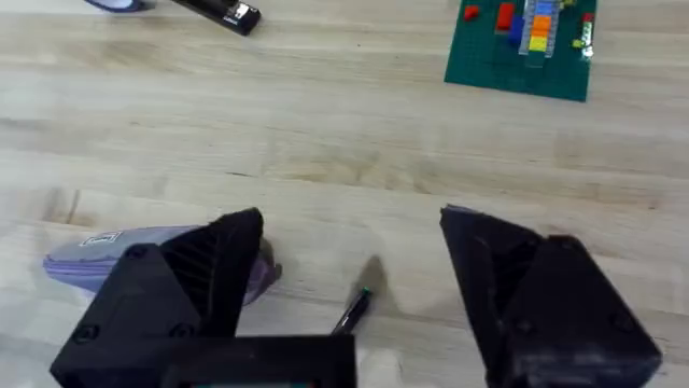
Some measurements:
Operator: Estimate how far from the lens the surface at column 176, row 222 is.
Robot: 18.8 in
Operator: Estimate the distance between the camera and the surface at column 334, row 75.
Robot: 20.0 in
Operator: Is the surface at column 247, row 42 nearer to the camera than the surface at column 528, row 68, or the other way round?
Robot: The surface at column 528, row 68
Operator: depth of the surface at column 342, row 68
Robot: 20.0 in
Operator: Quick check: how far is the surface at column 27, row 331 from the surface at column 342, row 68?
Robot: 19.4 in
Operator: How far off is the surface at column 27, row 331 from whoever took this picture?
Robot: 18.2 in
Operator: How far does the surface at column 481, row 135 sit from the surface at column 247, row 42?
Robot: 13.3 in
